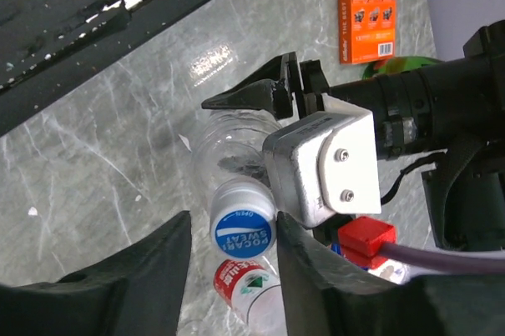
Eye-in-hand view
In 3D, how far are the fingertips from the red plastic cap? About 5.7 cm.
